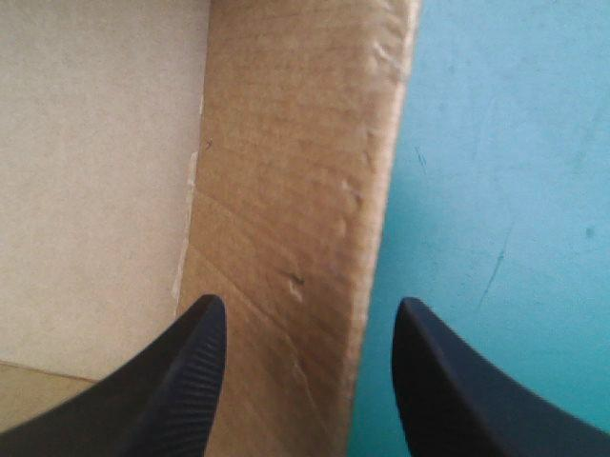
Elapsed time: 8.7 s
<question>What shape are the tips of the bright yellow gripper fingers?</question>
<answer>Rounded, but the fingers are black, not yellow.</answer>
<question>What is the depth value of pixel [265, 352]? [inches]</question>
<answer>roughly 5.1 inches</answer>
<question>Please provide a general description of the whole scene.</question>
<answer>A brown object resembling cardboard, with a paler panel on its left, fills much of the view in close-up. A blue-teal surface with a few dark marks lies to the right. Two dark, blurred gripper fingers extend into view from the bottom.</answer>
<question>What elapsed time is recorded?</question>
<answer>8.7 s</answer>
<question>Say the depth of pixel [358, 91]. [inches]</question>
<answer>roughly 3.8 inches</answer>
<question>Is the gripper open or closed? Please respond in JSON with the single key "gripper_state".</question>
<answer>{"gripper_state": "open"}</answer>
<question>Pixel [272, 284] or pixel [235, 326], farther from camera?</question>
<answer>pixel [235, 326]</answer>
